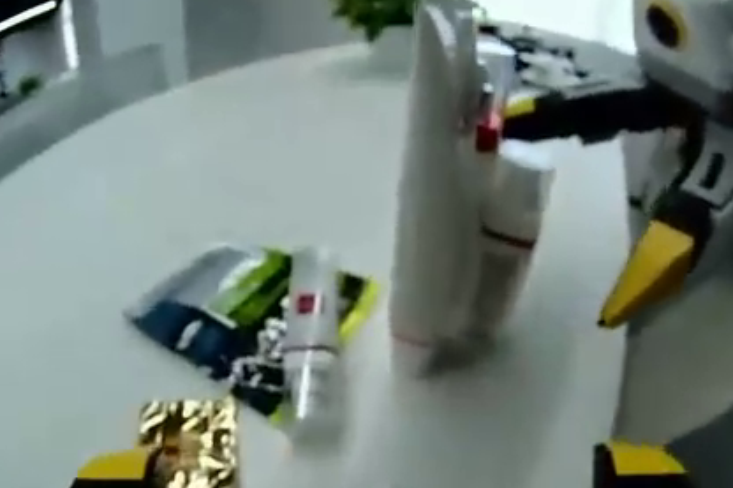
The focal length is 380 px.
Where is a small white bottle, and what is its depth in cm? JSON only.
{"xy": [314, 288], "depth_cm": 21.6}
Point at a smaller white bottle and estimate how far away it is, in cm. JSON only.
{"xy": [510, 226], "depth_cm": 16.4}
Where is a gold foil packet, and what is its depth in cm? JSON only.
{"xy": [192, 430], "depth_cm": 18.0}
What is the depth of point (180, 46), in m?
2.074
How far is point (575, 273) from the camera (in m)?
0.273
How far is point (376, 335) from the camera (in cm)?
23.1
